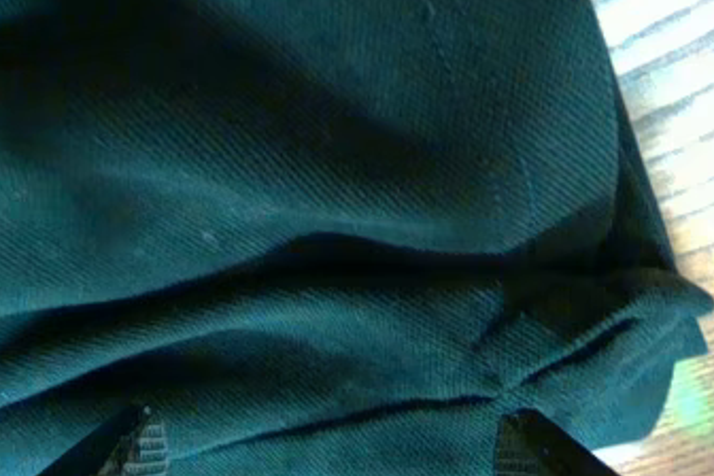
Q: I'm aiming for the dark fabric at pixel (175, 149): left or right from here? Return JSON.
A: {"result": "left"}
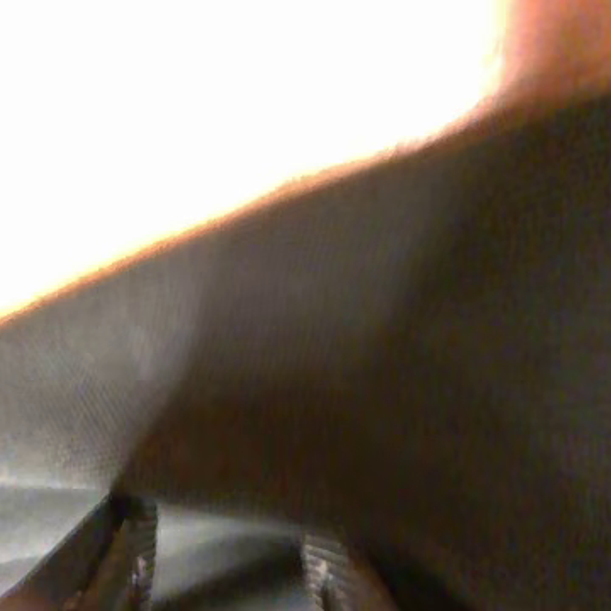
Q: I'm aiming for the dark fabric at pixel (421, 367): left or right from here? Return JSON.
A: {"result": "right"}
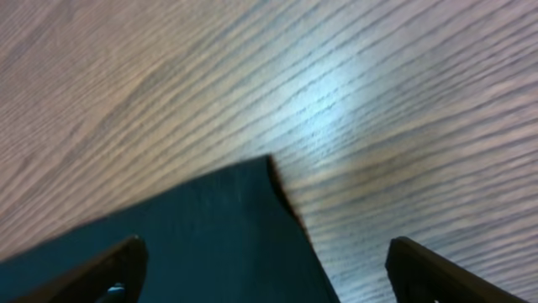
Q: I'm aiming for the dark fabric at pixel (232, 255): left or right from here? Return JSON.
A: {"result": "left"}
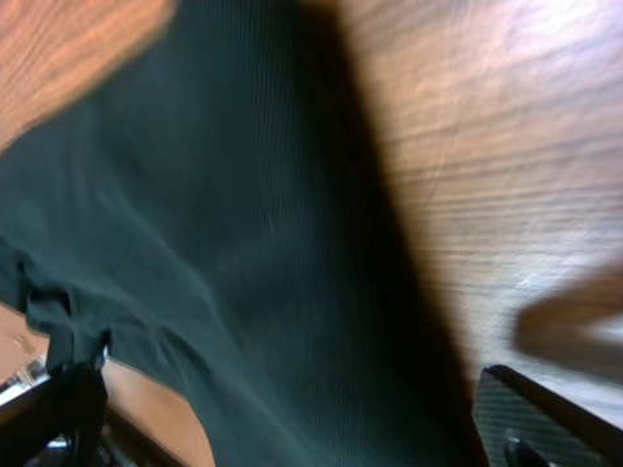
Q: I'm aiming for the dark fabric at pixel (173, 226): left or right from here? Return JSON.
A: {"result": "left"}
